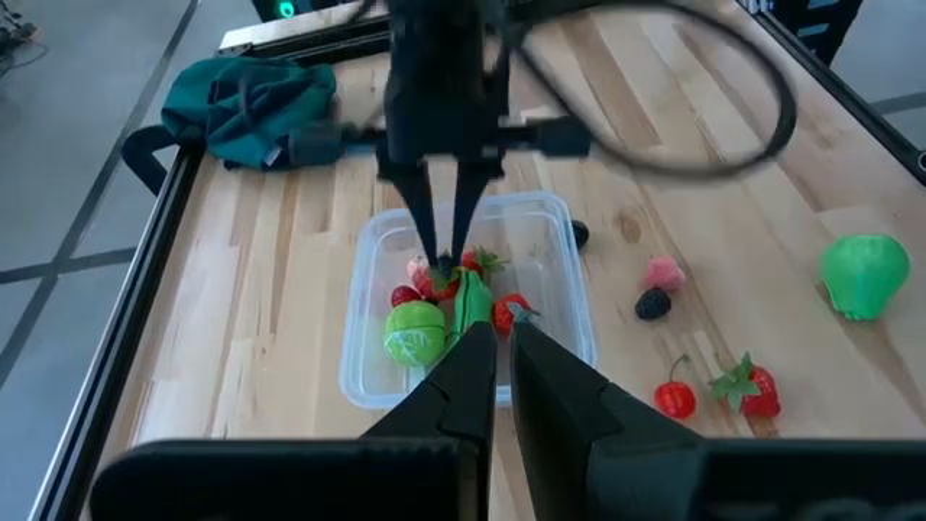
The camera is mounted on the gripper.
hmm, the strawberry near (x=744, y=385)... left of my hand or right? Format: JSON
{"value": "right"}

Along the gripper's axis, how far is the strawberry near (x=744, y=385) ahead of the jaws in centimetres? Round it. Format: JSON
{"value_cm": 17}

